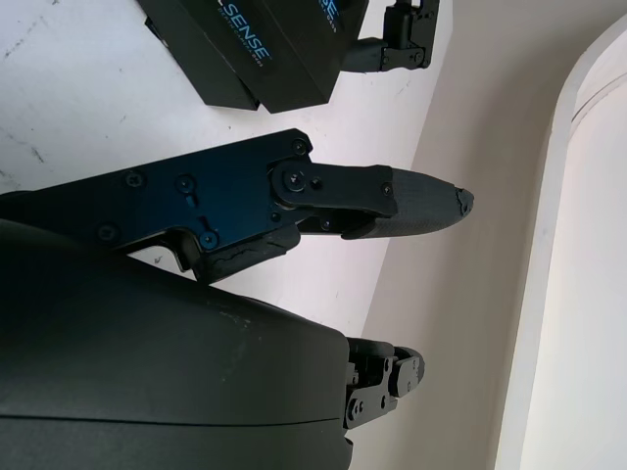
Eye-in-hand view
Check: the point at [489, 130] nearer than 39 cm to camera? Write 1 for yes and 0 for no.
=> 0
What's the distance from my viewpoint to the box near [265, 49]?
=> 18.5 cm or so.
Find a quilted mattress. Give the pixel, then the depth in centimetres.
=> I can't spot any quilted mattress.
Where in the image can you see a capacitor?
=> I can't spot any capacitor.
